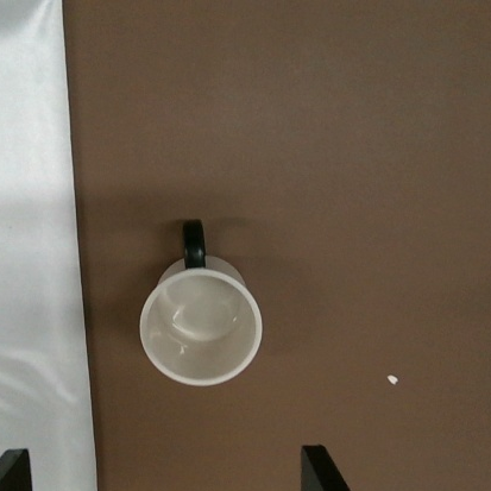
How much approach distance remains between the fingertips and the cup (metres)? Reply in plain English.
Answer:
Still 0.280 m.
what sideways move puts the gripper in line with the cup (metres)? Reply in plain English.
Answer:
For the cup: 0.017 m right.
